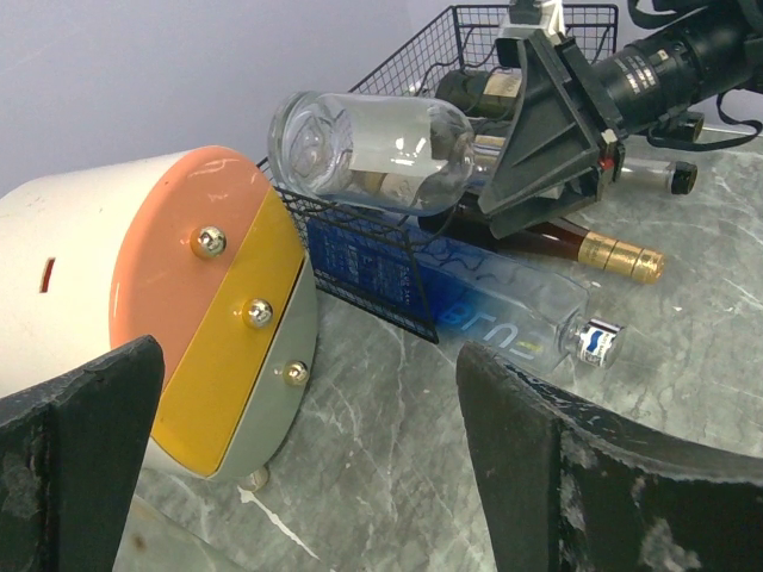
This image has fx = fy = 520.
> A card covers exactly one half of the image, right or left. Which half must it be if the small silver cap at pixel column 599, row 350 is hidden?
Right
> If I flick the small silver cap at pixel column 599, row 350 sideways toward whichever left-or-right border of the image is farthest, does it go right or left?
Left
